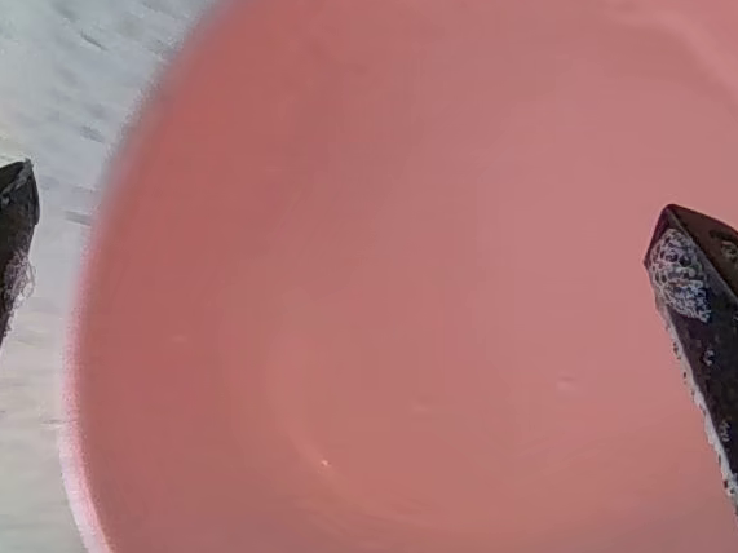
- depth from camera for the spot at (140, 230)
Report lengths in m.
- Around 0.154 metres.
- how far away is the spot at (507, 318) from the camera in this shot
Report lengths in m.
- Depth: 0.199 metres.
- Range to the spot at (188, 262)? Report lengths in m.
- Maybe 0.161 metres.
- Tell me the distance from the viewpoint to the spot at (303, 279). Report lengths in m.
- Its depth is about 0.174 metres.
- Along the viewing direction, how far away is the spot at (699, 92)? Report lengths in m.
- It's 0.198 metres away.
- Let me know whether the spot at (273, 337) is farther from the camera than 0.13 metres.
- Yes.
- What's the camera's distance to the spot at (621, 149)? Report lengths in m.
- Estimated at 0.194 metres.
